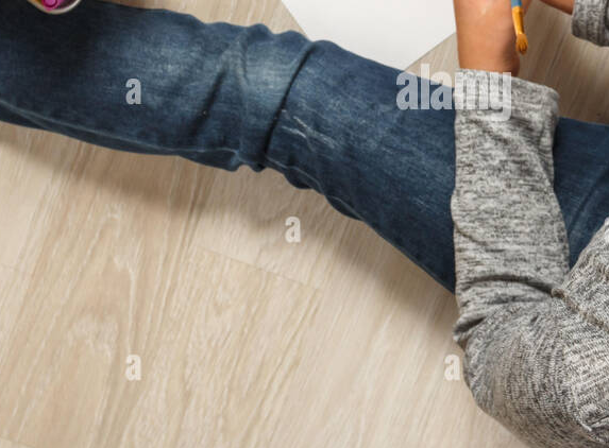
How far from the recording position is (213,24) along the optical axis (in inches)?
26.9

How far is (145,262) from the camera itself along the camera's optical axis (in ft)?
2.49

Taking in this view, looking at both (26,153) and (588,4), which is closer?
(588,4)

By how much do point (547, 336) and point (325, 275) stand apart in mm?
238

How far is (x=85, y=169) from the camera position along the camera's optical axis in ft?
2.49

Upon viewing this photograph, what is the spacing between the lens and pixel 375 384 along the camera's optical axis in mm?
746

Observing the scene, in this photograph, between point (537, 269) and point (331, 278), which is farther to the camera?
point (331, 278)

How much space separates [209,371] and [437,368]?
176 millimetres

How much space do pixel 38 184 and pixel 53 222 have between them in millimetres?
31

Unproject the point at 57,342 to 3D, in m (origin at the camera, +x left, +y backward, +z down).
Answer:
(0.19, -0.77, 0.09)

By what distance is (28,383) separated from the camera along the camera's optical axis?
778mm

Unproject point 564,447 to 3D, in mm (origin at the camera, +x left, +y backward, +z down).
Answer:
(-157, -567, 136)

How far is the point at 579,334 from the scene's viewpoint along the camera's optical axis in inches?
21.0

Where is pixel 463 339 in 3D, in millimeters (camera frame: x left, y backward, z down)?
(-103, -611, 75)

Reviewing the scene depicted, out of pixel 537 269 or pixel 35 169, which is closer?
pixel 537 269

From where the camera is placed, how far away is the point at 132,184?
755 mm

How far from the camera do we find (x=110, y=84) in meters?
0.68

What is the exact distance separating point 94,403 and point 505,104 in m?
0.40

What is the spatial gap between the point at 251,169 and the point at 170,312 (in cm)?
13

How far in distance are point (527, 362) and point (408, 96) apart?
207 millimetres

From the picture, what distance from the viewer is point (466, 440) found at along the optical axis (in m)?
0.74
